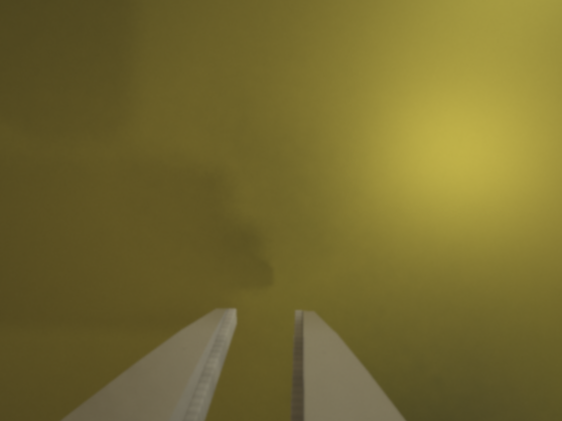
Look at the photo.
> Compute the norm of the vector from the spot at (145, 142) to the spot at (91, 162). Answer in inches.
about 0.8 in
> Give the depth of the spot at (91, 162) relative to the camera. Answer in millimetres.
about 95 mm
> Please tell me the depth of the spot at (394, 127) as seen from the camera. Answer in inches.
about 3.3 in
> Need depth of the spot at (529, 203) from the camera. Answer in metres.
about 0.089 m
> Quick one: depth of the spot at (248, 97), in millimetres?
about 85 mm
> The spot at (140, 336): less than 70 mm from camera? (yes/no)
no
